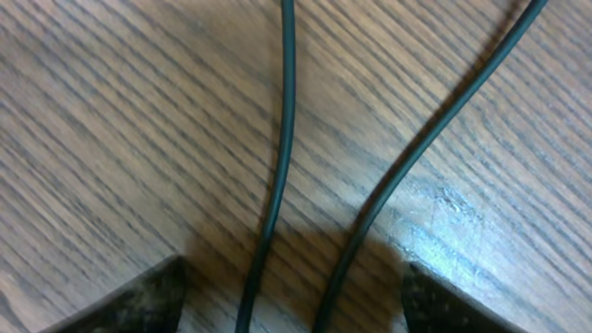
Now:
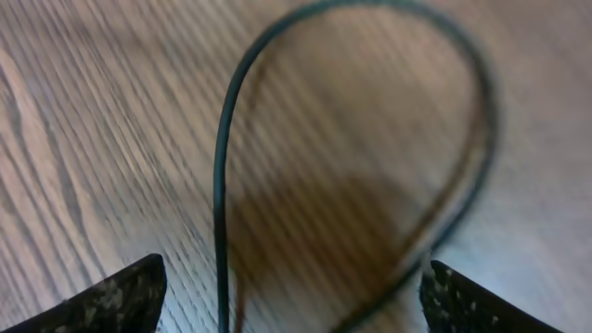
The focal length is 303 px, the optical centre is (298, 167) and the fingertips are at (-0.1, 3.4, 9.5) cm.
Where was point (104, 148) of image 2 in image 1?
[14, 215]
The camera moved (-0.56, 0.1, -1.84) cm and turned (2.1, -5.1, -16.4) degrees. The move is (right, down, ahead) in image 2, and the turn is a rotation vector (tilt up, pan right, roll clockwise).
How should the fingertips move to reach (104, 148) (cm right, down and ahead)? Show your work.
In image 1: (14, 215)
Lens distortion: small
With the camera's turn undone = (14, 215) rotated by (-2.1, 5.1, 16.4) degrees = (57, 150)
Shift in x = 57 − 104 = -47 px
Pixels from centre = 57 − 298 = -241 px
Depth = (focal length × move right − pixels from centre × move ahead) / shift = (303 × (-0.56) − (-241) × (-1.84)) / (-47) = (-169.68 − 443.44) / (-47) = -613.12 / (-47) = 13.0 cm
Right of the camera = (x − centre x) × depth / focal length = (104 − 298) × 13.0 / 303 = -8.3 cm
Down from the camera = (y − centre y) × depth / focal length = (148 − 167) × 13.0 / 303 = -0.8 cm
From the fingertips = (right, down, depth) − fingertips = (-8.3, -0.8, 13.0) − (-0.1, 3.4, 9.5) = (-8.2, -4.2, 3.5) cm
Between the fingers? no
